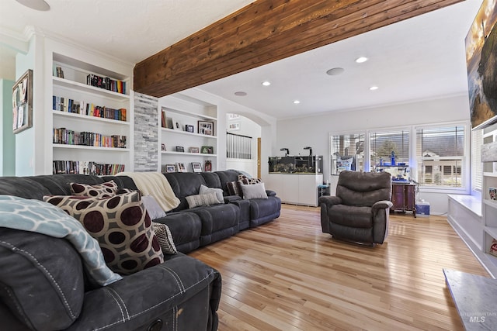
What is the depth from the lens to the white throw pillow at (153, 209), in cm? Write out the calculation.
Opposite edges: (148, 195), (159, 218)
Actual size across the view ≈ 27.3 cm
Size in the image = √((159 − 148)² + (218 − 195)²) = 25 px
Focal length ≈ 230 px
Depth = focal length × actual size / size in the image = 230 × 27.3 / 25 = 251.2 cm
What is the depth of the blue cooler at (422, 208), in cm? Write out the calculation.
Opposite edges: (422, 199), (422, 216)
Actual size across the view ≈ 33.9 cm
Size in the image = 216 − 199 = 17 px
Depth = focal length × actual size / size in the image = 230 × 33.9 / 17 = 458.6 cm
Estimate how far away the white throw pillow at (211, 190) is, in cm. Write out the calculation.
Opposite edges: (199, 187), (223, 197)
Actual size across the view ≈ 40.2 cm
Size in the image = √((223 − 199)² + (197 − 187)²) = 26 px
Depth = focal length × actual size / size in the image = 230 × 40.2 / 26 = 355.6 cm
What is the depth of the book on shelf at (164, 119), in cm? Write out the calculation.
Opposite edges: (163, 110), (164, 127)
Actual size across the view ≈ 32.9 cm
Size in the image = √((164 − 163)² + (127 − 110)²) = 17 px
Depth = focal length × actual size / size in the image = 230 × 32.9 / 17 = 445.1 cm
